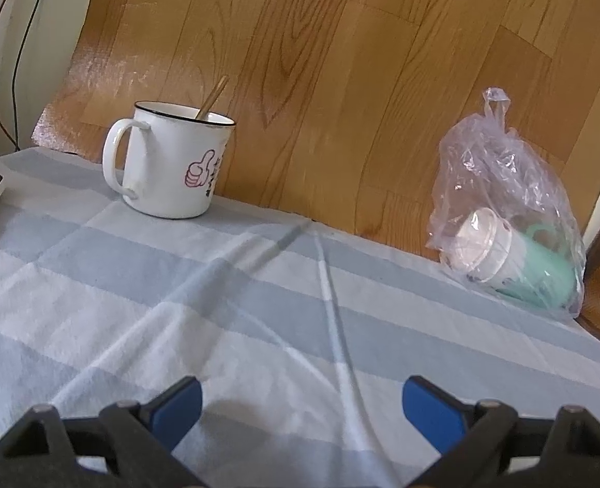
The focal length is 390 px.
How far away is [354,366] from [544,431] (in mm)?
139

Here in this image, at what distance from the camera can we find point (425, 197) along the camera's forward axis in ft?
1.48

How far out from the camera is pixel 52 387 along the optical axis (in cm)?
12.8

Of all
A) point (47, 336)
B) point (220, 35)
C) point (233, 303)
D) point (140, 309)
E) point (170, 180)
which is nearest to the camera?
point (47, 336)

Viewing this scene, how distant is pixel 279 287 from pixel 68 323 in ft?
0.45

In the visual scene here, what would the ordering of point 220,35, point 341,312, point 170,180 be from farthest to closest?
point 220,35
point 170,180
point 341,312

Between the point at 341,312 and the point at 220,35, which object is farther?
the point at 220,35

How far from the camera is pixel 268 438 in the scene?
0.14m

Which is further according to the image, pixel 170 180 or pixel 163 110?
pixel 163 110

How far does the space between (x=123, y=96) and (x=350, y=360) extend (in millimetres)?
394

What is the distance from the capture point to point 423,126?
424 mm

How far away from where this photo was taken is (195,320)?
0.635 feet

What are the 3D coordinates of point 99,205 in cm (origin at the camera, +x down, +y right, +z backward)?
(-3.5, -16.1, -28.1)

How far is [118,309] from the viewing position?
0.18 meters

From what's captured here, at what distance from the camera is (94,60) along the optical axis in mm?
397

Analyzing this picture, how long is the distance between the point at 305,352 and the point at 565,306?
374 millimetres

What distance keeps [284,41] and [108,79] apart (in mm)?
214

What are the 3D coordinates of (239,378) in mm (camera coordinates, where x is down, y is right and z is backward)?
(62, -29, -172)

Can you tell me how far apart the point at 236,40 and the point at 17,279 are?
1.140ft

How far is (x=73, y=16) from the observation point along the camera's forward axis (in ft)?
1.23

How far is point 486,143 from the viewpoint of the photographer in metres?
0.37

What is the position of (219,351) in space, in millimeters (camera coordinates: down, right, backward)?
(53, -41, -184)

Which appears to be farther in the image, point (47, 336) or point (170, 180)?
point (170, 180)
